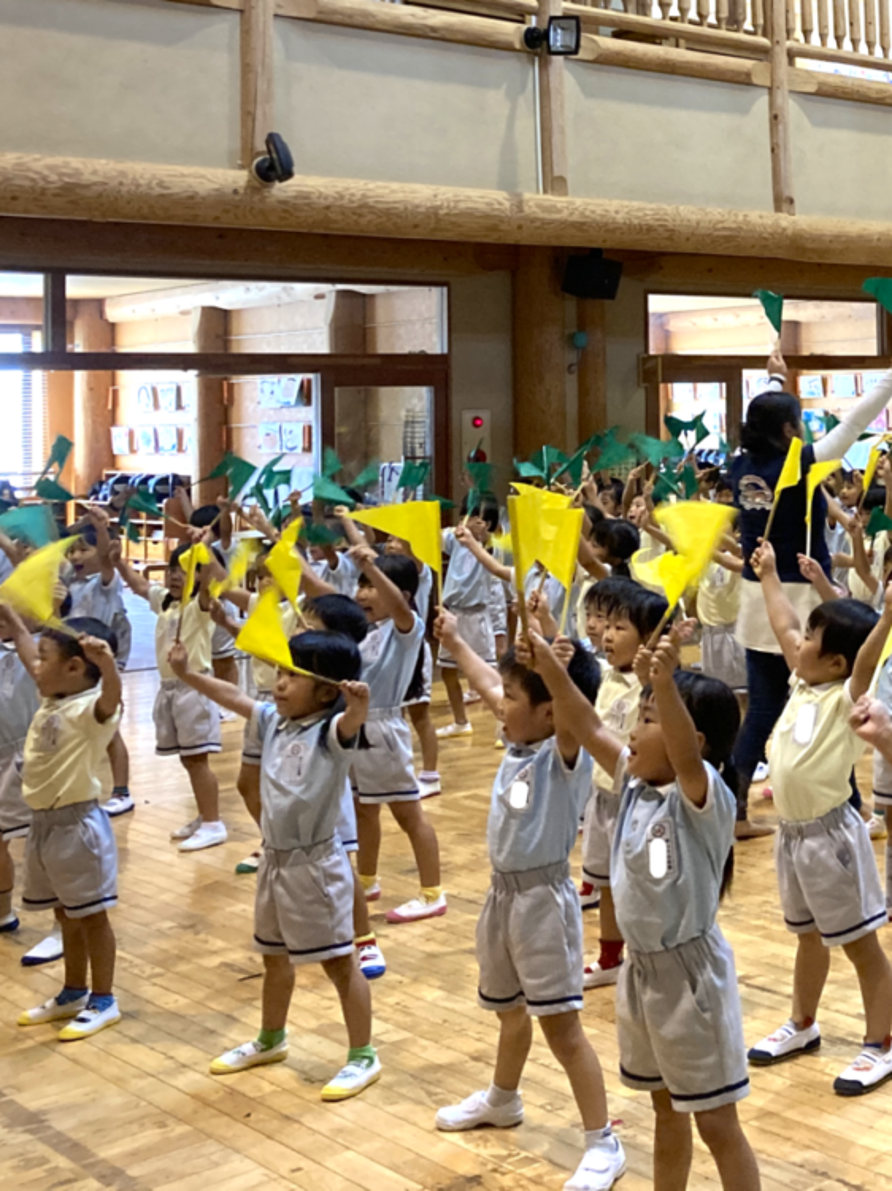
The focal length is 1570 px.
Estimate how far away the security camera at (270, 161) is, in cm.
755.9
